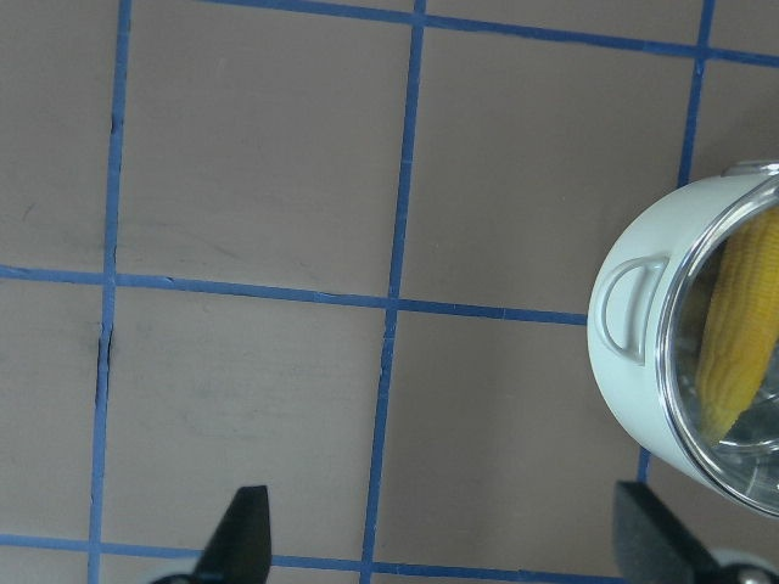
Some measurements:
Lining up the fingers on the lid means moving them 23 cm right and 0 cm up.
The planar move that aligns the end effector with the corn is 24 cm right and 1 cm up.
